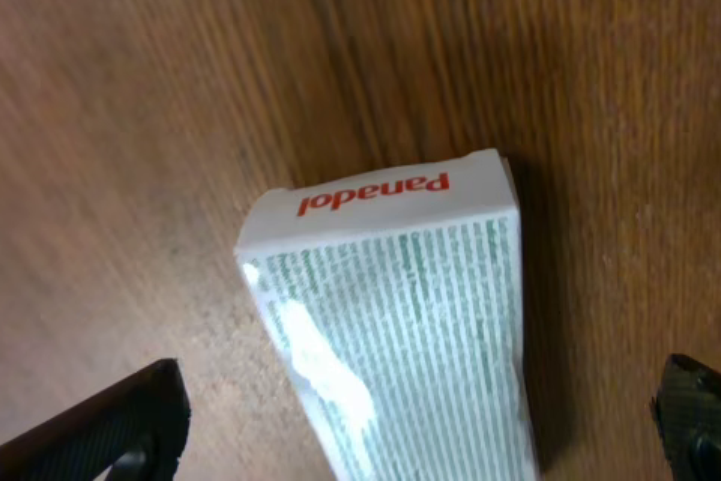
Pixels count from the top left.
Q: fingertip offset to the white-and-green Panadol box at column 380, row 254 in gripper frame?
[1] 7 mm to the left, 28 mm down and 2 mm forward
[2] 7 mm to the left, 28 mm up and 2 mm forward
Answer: [2]
